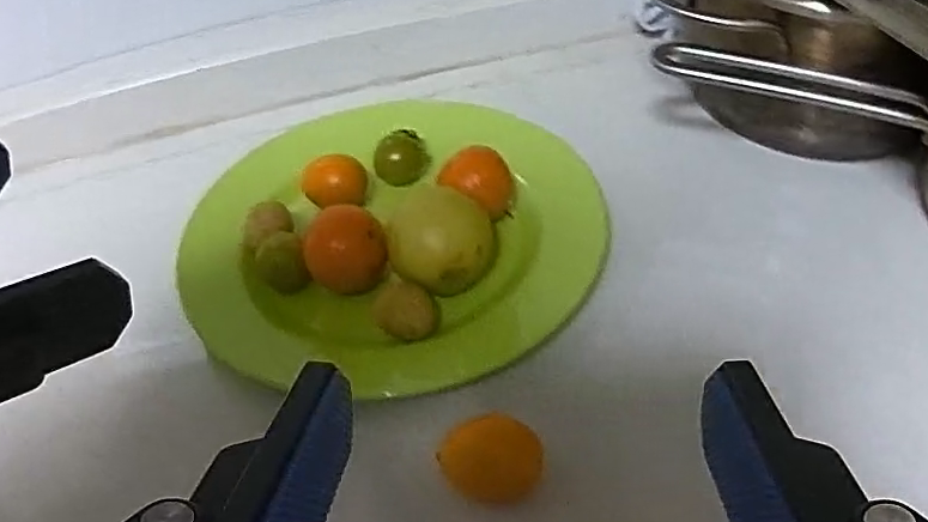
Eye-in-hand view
**Question:** Could you check if the orange near [346, 252] is to the left or right of the lime-green plate near [552, 247] in this image?
**Answer:** Left

**Question:** Considering the gripper fingers open to 1.8 centimeters, is the orange near [346, 252] too wide to fit between them?
**Answer:** Yes

